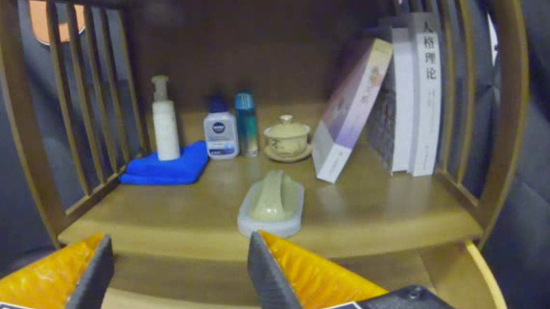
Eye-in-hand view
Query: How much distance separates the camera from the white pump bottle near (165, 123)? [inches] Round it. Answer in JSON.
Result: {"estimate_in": 22}
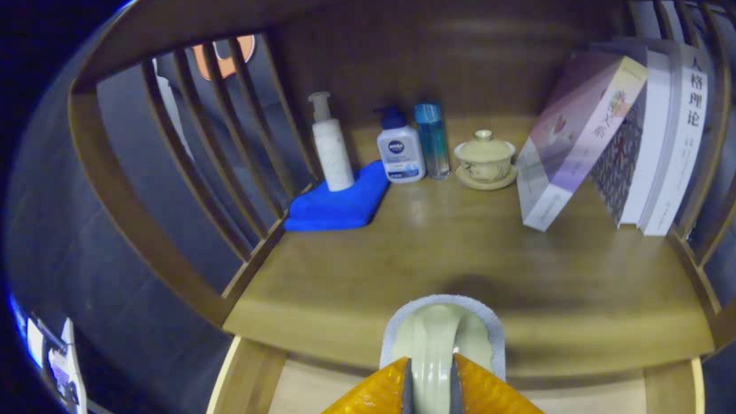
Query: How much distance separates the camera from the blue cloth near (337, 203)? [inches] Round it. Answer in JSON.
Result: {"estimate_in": 16}
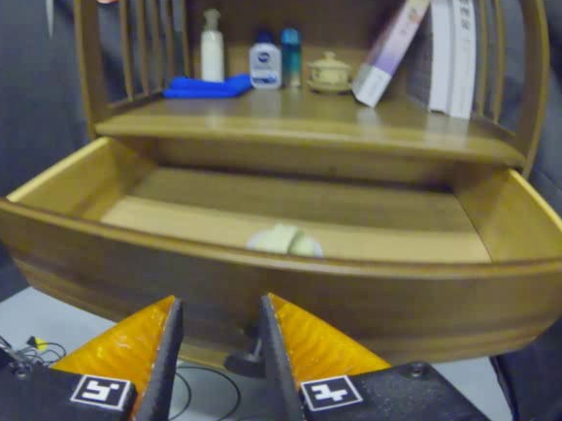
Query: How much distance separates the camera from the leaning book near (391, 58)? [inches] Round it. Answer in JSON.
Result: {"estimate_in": 16}
